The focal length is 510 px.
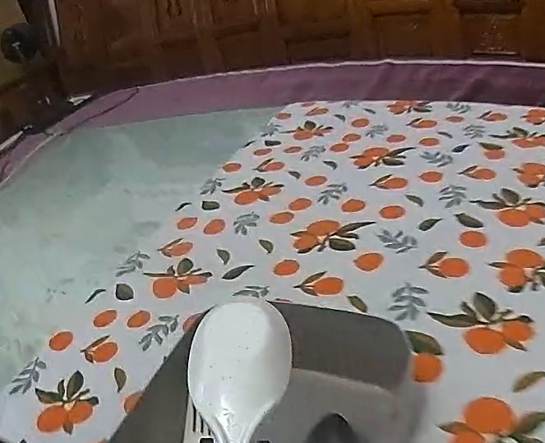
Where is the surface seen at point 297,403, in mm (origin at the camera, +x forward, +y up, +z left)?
(270, -101, -15)

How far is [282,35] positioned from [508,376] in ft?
4.168

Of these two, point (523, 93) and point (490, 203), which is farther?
point (523, 93)

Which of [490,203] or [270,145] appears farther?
[270,145]

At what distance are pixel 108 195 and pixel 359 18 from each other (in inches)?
35.31

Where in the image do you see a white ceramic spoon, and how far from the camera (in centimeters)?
[237, 403], 12.6 centimeters

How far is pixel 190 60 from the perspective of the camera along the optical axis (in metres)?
1.555

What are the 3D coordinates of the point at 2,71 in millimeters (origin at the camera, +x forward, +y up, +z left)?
(1673, 621, 990)

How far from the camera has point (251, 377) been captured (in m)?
0.134

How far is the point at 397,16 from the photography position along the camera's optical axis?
1178 mm

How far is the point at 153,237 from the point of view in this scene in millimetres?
481

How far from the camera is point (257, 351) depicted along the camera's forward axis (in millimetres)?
142

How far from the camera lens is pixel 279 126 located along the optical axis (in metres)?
0.640

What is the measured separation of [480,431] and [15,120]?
6.178 ft

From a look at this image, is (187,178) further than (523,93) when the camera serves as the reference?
No

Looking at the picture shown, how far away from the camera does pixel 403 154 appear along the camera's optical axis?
19.66 inches

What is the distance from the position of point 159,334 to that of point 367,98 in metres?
0.763

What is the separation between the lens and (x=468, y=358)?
0.886 feet
